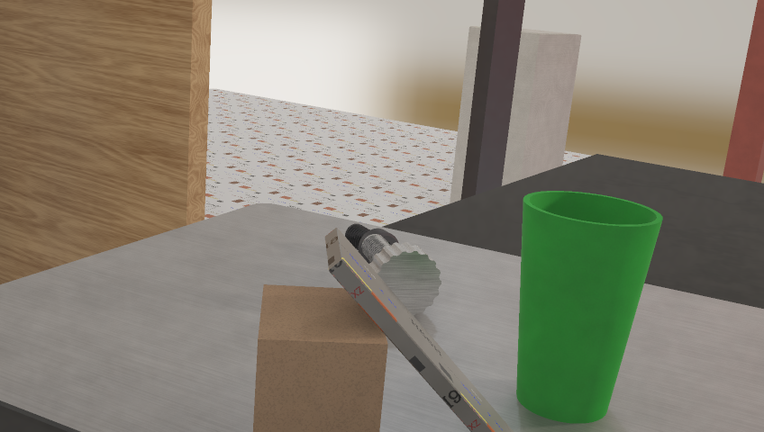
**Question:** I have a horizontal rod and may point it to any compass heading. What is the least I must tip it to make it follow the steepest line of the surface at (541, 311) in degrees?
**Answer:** 85

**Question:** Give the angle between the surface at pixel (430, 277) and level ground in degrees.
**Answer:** 90

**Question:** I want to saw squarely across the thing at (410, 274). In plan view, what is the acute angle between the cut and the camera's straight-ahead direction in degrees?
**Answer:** 74

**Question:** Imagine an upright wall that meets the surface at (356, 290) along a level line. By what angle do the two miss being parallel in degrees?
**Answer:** 0

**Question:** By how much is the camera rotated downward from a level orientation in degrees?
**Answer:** 15

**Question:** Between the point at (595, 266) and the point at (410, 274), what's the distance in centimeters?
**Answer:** 17

